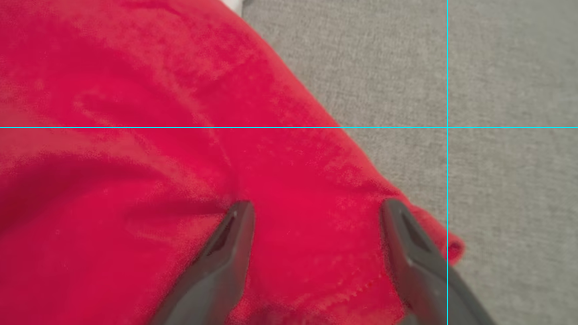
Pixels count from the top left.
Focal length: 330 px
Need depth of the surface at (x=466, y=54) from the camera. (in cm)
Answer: About 11.6 centimeters.
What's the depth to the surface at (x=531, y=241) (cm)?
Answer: About 8.0 centimeters.
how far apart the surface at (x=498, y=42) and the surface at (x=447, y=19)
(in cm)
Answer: About 2.2 centimeters.
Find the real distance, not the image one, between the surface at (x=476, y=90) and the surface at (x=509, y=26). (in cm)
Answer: About 4.7 centimeters.
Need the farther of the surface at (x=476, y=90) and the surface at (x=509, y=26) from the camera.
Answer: The surface at (x=509, y=26).
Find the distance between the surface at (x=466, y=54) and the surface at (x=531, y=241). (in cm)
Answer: About 7.2 centimeters.
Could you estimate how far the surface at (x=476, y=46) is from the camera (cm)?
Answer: About 11.9 centimeters.
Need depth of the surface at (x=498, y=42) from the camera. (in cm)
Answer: About 12.1 centimeters.
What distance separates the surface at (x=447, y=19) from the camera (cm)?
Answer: About 12.7 centimeters.
